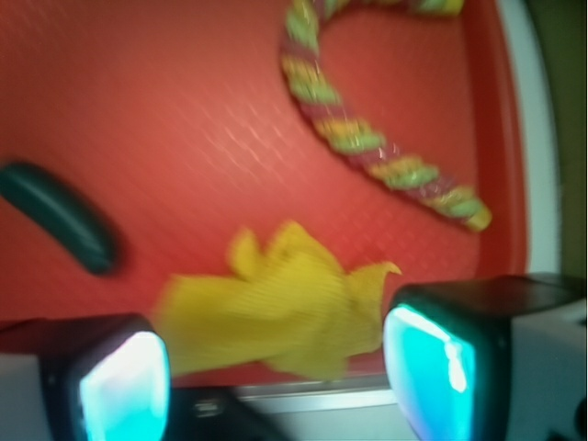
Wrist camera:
Question: depth of the smooth dark-teal oblong capsule at pixel (60, 220)
(Unit: inches)
Answer: 5.9 inches

Question: Estimate the distance from the camera to the surface at (247, 219). (Unit: inches)
Answer: 6.8 inches

Question: Guess how far the small mustard-yellow terry cloth at pixel (275, 312) is from the lens. (Unit: inches)
Answer: 6.5 inches

Question: Is the surface at (395, 26) nearer to the point the photo was taken from than the surface at (106, 258)?
Answer: No

Question: Length of the straight line joining the smooth dark-teal oblong capsule at pixel (60, 220) and the red pebbled plastic tray at pixel (165, 110) (inches)?
Answer: 3.2 inches

